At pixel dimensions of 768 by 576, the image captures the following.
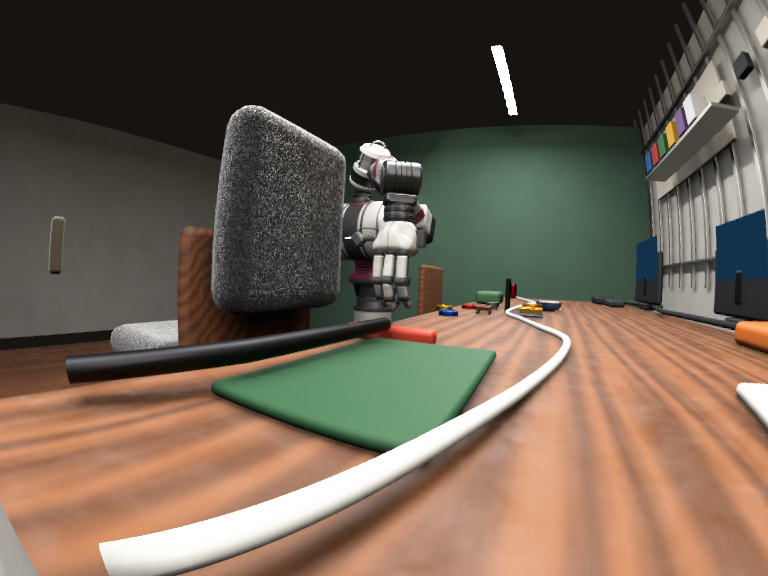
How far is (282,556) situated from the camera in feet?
0.358

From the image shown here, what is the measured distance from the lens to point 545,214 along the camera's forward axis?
379.6 cm

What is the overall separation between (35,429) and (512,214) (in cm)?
439.1

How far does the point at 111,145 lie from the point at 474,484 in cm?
577.6

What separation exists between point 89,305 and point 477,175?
5.710m

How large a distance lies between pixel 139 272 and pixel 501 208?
5.338m

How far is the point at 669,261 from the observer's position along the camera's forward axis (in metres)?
2.588

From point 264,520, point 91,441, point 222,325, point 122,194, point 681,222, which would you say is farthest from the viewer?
point 122,194

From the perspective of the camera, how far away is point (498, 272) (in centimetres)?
407.3

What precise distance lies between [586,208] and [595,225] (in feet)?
0.773

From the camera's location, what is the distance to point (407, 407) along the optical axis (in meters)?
0.266

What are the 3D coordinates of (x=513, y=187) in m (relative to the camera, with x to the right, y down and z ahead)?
(1.640, -1.272, 3.961)

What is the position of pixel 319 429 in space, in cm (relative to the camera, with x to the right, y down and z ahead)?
(-4.7, 10.3, 23.0)

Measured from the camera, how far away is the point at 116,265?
3942mm

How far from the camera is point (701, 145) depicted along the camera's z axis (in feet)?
4.884

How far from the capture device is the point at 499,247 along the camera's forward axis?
13.328 feet

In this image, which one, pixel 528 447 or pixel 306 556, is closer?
pixel 306 556

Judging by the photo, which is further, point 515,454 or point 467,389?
point 467,389

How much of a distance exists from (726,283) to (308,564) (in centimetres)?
146.6

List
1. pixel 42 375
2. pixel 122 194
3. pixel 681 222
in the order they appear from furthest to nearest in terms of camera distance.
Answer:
pixel 122 194 > pixel 681 222 > pixel 42 375

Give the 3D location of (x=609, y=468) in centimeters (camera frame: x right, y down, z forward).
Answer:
(15.1, 12.1, 17.0)

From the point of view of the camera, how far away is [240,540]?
3.36 inches

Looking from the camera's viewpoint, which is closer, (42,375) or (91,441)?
(91,441)
